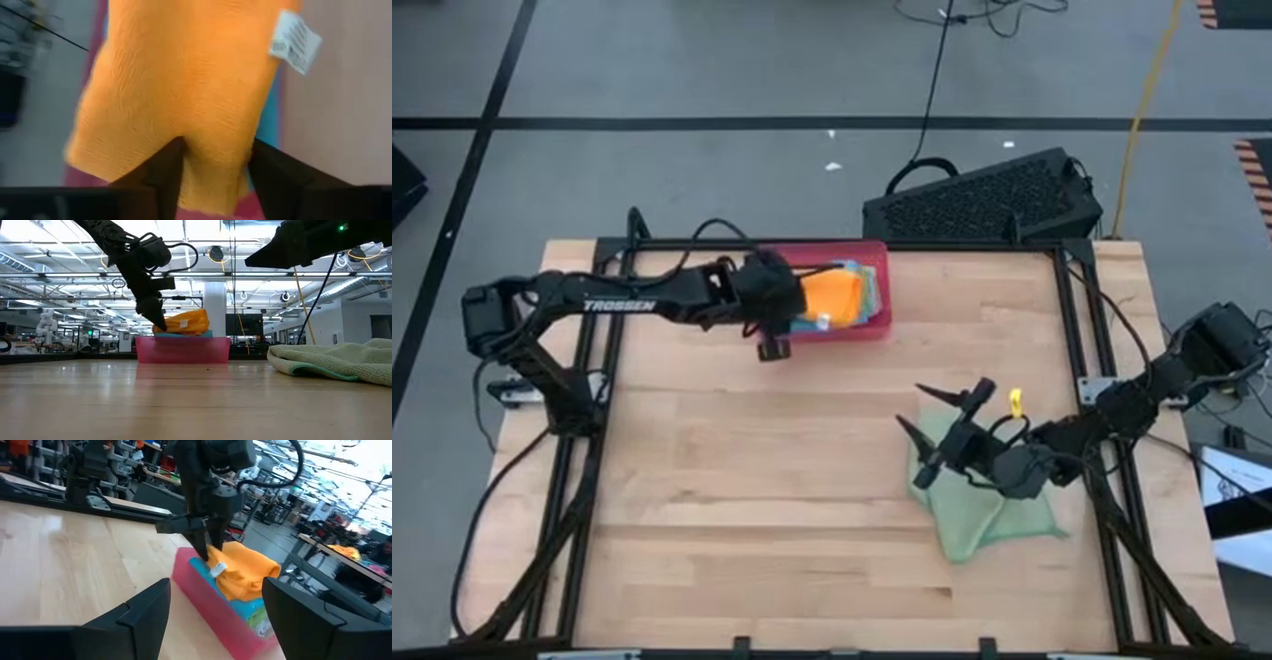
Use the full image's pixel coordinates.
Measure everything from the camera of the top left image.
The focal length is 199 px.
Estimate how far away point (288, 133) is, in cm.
18.0
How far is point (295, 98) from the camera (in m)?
0.183
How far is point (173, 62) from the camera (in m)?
0.099
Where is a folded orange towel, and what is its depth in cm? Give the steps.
Position in the image: (183, 85)
Edges: (94, 64), (261, 110)
Size in the image = √((261 − 94)² + (110 − 64)²) = 173 px
True size ≈ 8.5 cm
Distance = focal length × true size / size in the image = 199 × 8.5 / 173 = 9.8 cm
